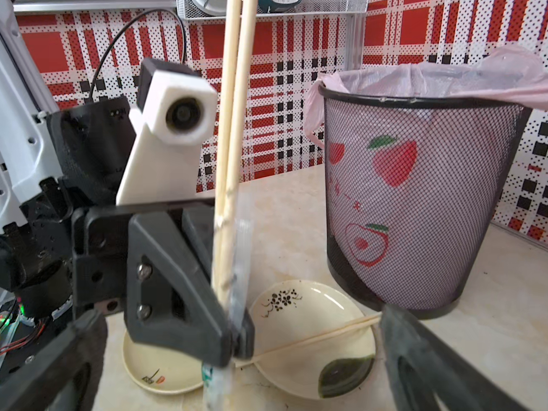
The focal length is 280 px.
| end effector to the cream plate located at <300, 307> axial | 21.2 centimeters |
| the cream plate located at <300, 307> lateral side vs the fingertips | Right |
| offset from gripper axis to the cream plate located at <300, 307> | Right 8.2 centimeters and down 24.7 centimeters |
